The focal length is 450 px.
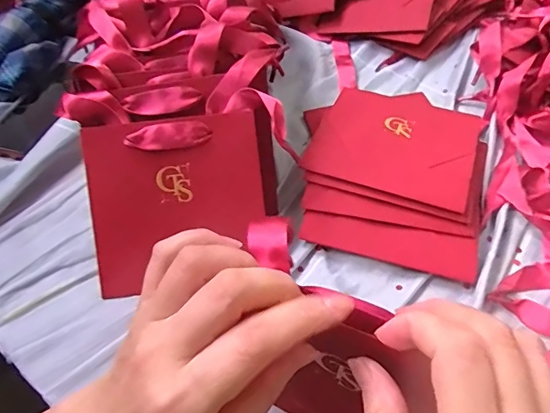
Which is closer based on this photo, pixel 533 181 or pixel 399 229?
pixel 399 229

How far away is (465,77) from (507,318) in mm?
287

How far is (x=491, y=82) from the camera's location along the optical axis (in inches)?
18.86

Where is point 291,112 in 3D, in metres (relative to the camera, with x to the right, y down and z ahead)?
(0.018, -0.106, 0.503)

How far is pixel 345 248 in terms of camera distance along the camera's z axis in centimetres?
39.0

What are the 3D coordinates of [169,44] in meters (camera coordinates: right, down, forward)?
(-0.092, -0.142, 0.384)

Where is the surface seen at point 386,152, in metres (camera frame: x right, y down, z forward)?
(0.102, -0.050, 0.416)

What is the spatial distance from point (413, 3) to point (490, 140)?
0.701ft

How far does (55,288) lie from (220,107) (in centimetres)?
20.6

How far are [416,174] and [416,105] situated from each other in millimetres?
130

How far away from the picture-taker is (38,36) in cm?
57.0

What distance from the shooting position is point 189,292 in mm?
183

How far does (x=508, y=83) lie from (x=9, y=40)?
56.8 centimetres

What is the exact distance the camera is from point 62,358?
0.34m

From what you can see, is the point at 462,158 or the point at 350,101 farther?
the point at 350,101

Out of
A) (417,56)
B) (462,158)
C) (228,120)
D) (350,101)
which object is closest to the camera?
(228,120)

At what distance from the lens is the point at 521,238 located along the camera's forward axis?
394mm

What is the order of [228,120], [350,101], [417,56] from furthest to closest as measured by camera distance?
[417,56], [350,101], [228,120]

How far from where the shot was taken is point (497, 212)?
40.0cm

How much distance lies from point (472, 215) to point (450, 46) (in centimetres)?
28.6

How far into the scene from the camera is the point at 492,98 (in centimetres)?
47.5

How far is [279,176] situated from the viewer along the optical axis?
43.9 cm

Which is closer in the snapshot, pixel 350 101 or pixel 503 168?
pixel 503 168
